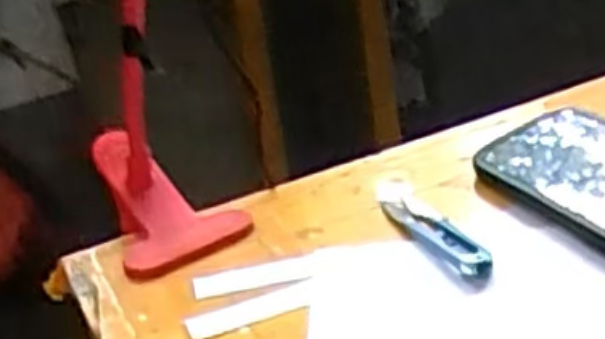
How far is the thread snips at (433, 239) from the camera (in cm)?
53.9
